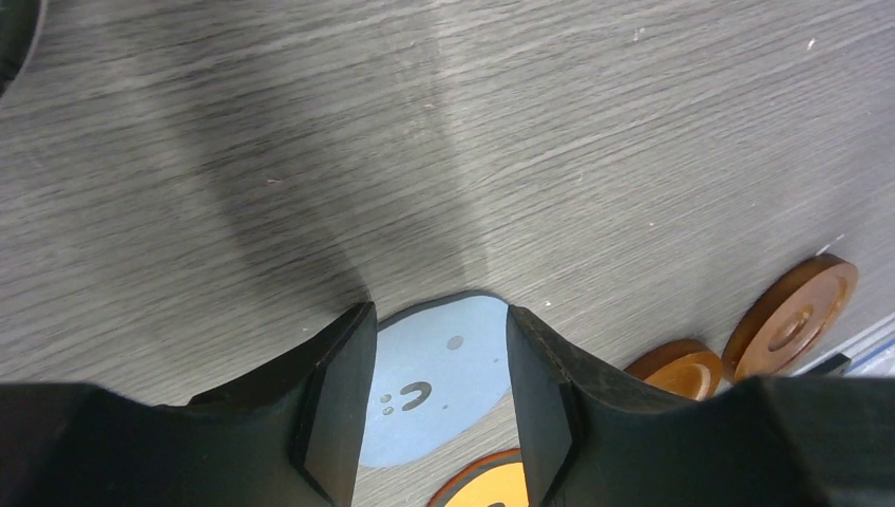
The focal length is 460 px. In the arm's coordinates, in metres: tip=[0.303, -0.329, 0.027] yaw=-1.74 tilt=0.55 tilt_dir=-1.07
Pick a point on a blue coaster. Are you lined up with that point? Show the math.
Blue coaster: at (439, 386)
Where the gripper would land: (424, 293)
Offset right in the image ≈ 0.005 m
Offset up in the image ≈ -0.048 m
Image right, in the arm's axes = (cos(yaw), sin(yaw)) = (cos(-1.74), sin(-1.74)) = (-0.168, -0.986)
Image up, in the arm's axes = (-sin(yaw), cos(yaw)) = (0.986, -0.168)
Move = offset right × image right + offset up × image up = 0.005 × (-0.168, -0.986) + (-0.048) × (0.986, -0.168) = (-0.048, 0.003) m
Goal = tip + move = (0.303, -0.329) + (-0.048, 0.003) = (0.255, -0.326) m
Length of the move = √((-0.048)² + 0.003²) = 0.048 m
Lined up (within 0.02 m)? 0.048 ≥ 0.02, so no
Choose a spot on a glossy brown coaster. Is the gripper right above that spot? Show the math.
Glossy brown coaster: at (784, 324)
Where the gripper would land: (424, 293)
Offset right in the image ≈ 0.246 m
Offset up in the image ≈ -0.094 m
Image right, in the arm's axes = (cos(yaw), sin(yaw)) = (cos(-1.74), sin(-1.74)) = (-0.168, -0.986)
Image up, in the arm's axes = (-sin(yaw), cos(yaw)) = (0.986, -0.168)
Move = offset right × image right + offset up × image up = 0.246 × (-0.168, -0.986) + (-0.094) × (0.986, -0.168) = (-0.134, -0.227) m
Goal = tip + move = (0.303, -0.329) + (-0.134, -0.227) = (0.169, -0.556) m
Length of the move = √((-0.134)² + (-0.227)²) = 0.264 m
Lined up (within 0.02 m)? 0.264 ≥ 0.02, so no
